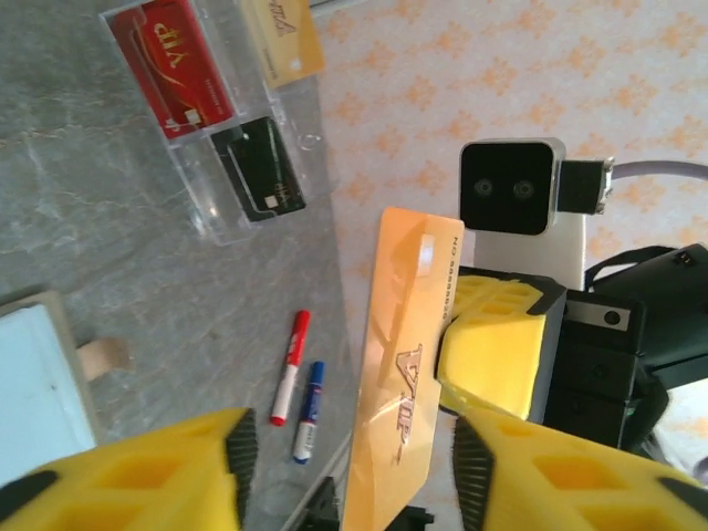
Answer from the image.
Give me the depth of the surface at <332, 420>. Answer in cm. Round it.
63
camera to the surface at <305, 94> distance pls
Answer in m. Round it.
0.65
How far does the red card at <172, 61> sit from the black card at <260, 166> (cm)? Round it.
11
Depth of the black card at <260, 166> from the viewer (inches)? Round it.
15
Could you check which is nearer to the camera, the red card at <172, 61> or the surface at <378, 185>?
red card at <172, 61>
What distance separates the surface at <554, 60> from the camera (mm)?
645
